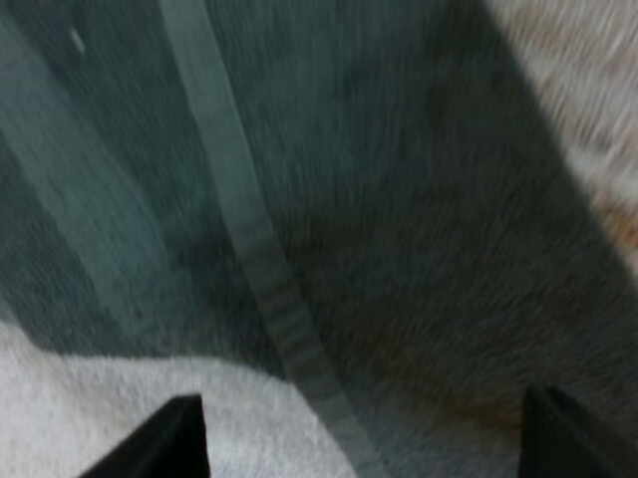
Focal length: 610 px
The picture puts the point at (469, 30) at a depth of 184 mm.
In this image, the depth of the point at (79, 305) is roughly 223 mm.
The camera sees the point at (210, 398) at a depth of 228 mm.
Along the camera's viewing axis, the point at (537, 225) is 195 mm out.
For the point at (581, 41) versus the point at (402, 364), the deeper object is the point at (402, 364).
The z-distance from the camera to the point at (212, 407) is 228 mm.
